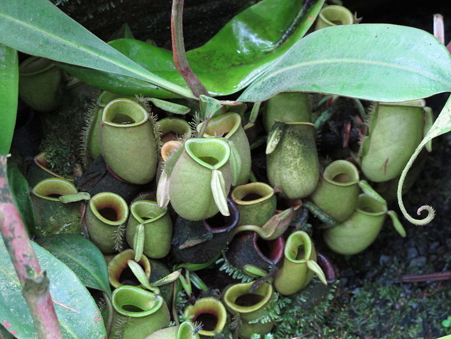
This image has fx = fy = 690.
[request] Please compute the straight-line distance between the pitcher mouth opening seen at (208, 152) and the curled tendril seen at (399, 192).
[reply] ~0.156m.
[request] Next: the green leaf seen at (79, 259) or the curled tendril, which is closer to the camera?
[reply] The curled tendril.
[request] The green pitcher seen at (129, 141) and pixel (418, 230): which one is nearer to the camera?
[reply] The green pitcher seen at (129, 141).
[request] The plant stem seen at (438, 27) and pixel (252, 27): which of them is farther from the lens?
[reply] Pixel (252, 27).
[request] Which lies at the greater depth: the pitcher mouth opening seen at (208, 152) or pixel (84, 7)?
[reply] Pixel (84, 7).
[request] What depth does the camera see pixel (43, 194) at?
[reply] ~0.657m.
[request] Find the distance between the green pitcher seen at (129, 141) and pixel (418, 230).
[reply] ~0.364m.
